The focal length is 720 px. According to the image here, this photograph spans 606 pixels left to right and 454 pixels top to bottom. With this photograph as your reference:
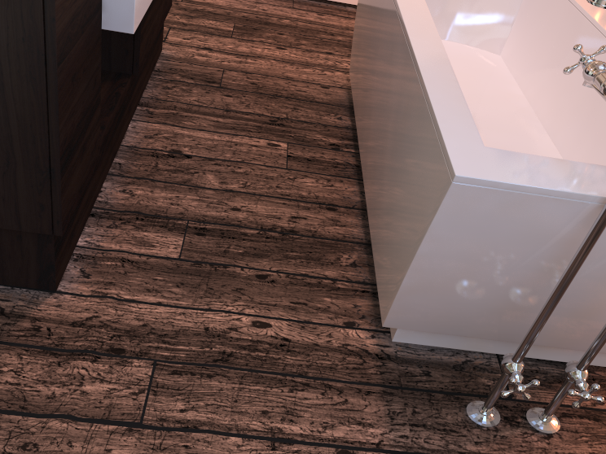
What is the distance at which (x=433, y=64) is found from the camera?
1.82m

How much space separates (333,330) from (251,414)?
15.0 inches

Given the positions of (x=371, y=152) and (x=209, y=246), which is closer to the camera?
(x=209, y=246)

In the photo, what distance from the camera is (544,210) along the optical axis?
1.41 metres

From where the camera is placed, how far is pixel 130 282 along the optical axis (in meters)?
1.96

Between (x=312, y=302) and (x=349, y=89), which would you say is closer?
(x=312, y=302)

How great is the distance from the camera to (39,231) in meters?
1.73

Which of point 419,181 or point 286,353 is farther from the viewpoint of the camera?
point 286,353

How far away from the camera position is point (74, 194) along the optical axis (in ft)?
5.92

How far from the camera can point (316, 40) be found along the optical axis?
12.5 ft

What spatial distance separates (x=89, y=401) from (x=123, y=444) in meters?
0.14

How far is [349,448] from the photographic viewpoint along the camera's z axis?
1.64m

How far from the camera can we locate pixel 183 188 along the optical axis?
2.40m

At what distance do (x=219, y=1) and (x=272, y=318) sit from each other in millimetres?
2639

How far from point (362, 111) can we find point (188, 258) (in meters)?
0.92

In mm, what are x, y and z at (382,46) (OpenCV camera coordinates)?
(256, -582, 2355)

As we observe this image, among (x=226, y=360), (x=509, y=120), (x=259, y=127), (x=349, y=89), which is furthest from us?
(x=349, y=89)

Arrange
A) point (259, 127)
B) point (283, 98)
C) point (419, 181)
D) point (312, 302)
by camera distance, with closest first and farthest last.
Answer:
point (419, 181) → point (312, 302) → point (259, 127) → point (283, 98)

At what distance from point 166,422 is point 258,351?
0.32 meters

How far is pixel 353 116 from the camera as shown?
3.10 meters

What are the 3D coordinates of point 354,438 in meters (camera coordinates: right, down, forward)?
(0.12, 0.49, 1.66)

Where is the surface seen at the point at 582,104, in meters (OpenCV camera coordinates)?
(0.92, -0.40, 2.40)

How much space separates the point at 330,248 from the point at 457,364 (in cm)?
56
